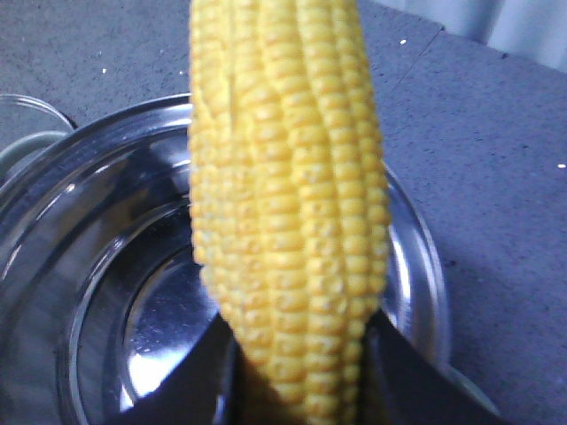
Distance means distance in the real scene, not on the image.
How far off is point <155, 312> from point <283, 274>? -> It's about 24.7 cm.
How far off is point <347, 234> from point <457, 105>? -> It's about 39.5 cm.
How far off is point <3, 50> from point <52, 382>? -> It's about 46.0 cm.
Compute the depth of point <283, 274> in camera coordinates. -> It's roughly 8.0 cm from the lens.
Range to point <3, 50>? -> 53.6 cm, roughly.
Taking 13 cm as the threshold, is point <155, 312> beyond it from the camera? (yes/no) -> yes
